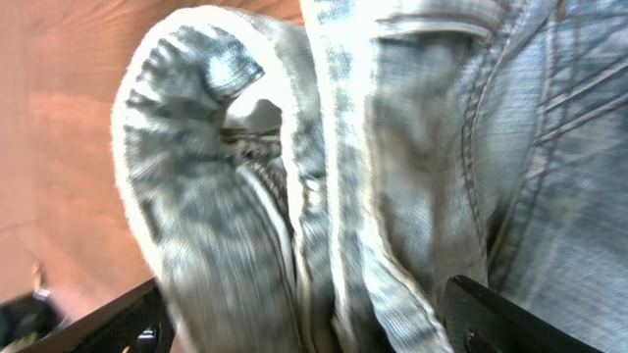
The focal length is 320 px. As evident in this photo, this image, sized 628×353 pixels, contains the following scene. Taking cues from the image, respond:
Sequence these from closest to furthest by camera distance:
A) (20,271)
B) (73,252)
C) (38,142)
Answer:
(73,252), (38,142), (20,271)

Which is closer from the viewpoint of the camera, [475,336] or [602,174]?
[475,336]

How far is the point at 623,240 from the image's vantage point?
0.469 feet

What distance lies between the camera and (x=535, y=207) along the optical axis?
0.16 m

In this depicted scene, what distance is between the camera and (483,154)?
0.520ft

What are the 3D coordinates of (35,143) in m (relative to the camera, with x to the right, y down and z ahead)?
(-0.531, -0.061, 0.607)

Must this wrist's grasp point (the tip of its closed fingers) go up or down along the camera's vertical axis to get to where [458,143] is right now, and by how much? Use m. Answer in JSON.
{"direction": "up", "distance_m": 0.050}

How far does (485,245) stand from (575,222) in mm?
41

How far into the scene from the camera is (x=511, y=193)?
0.16 metres

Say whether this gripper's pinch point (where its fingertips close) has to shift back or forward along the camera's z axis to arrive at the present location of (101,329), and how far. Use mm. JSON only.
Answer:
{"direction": "back", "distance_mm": 34}

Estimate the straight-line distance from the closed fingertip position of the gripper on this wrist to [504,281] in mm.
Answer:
130

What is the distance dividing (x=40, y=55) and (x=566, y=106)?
72.3cm

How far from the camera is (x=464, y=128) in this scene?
0.16 m

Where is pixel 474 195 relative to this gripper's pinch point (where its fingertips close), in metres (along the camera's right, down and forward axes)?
(0.082, -0.025, 0.064)

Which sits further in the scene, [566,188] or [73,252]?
[73,252]

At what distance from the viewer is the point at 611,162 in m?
0.14

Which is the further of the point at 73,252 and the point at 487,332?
the point at 73,252

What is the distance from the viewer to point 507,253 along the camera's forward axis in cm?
16.7

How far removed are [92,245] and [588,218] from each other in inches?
23.36

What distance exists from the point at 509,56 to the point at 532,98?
0.02 metres

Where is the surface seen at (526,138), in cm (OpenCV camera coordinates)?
(10.6, -1.8, 15.5)

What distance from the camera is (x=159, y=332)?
0.08 metres

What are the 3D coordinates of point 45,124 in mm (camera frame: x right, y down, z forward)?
(-474, -91, 562)

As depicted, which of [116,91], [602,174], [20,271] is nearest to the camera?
[602,174]

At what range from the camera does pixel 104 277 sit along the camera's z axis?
0.48 metres

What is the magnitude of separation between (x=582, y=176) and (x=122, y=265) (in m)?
0.51

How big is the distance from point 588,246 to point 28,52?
2.676 ft
